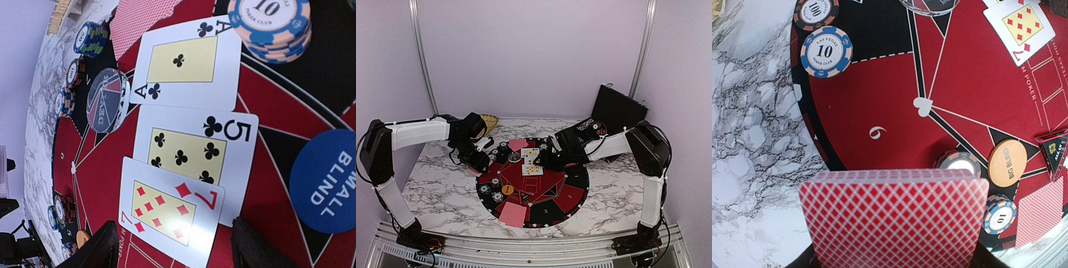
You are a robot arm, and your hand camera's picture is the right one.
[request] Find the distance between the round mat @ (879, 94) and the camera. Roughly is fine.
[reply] 15 cm
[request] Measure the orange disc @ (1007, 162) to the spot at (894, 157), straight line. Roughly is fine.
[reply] 11 cm
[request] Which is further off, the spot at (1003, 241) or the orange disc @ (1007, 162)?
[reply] the spot at (1003, 241)
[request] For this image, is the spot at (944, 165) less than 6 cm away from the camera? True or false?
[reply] false
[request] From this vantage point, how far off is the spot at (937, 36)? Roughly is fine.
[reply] 14 cm
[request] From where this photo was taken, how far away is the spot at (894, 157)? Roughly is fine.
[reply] 16 cm
